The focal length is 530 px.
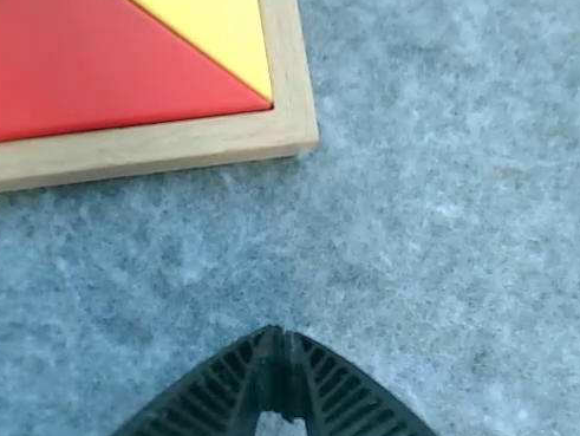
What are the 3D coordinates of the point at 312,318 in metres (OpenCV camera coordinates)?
(0.006, 0.025, 0.132)

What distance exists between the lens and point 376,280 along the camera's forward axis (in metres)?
0.134

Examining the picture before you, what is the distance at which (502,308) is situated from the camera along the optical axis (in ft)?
0.443

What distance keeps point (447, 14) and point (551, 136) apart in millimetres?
44

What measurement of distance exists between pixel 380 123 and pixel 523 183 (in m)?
0.042

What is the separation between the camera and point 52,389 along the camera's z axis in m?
0.125

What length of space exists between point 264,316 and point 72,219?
52 millimetres

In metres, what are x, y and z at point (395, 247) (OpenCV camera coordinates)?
(0.027, 0.008, 0.136)

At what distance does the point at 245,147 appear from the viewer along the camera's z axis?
0.424 feet

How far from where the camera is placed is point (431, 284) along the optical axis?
135mm

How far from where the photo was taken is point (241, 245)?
0.134 meters

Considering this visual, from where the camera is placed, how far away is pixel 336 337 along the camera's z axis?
0.131m

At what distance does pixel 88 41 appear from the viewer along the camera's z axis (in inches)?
5.12

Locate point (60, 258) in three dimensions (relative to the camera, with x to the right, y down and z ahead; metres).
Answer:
(-0.055, 0.010, 0.131)

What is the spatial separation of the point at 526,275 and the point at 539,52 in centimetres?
6.3

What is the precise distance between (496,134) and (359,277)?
0.179ft

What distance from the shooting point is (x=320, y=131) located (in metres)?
0.140
